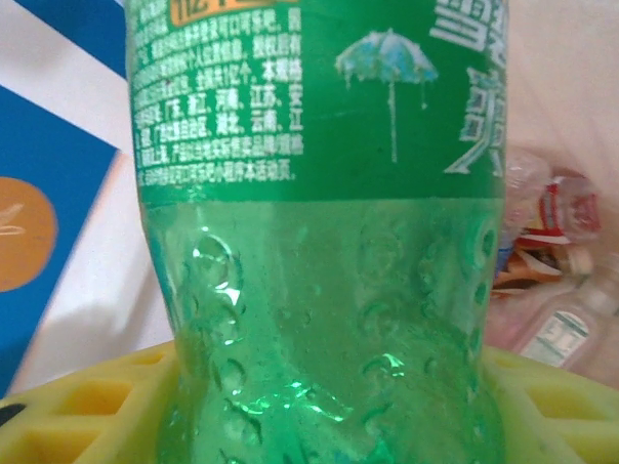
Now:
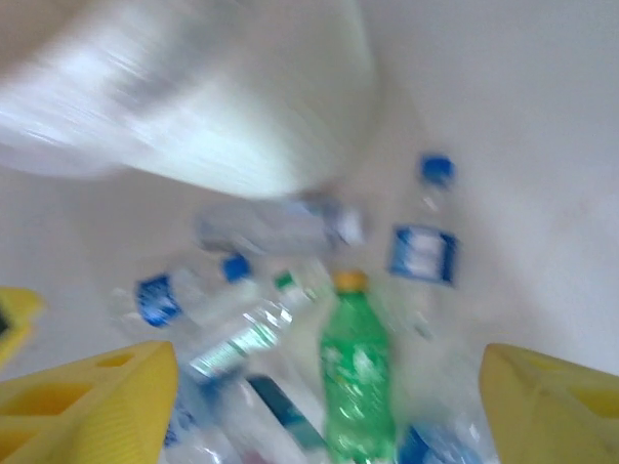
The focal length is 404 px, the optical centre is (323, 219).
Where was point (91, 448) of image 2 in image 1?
on the gripper
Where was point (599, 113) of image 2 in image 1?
out of view
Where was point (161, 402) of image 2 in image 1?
on the gripper
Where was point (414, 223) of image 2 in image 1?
out of view
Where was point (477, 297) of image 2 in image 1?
out of view
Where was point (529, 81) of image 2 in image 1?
out of view
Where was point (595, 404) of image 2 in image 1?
on the gripper
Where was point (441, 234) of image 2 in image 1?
out of view
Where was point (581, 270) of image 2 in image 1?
out of view
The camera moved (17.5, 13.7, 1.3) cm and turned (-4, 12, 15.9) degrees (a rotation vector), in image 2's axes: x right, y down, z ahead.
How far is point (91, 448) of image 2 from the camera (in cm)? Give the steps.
Match in image 1: it moves with the camera, so can't triangulate
Depth: about 6.2 cm
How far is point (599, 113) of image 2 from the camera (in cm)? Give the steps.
Match in image 1: out of view, so can't triangulate
Depth: about 34.8 cm
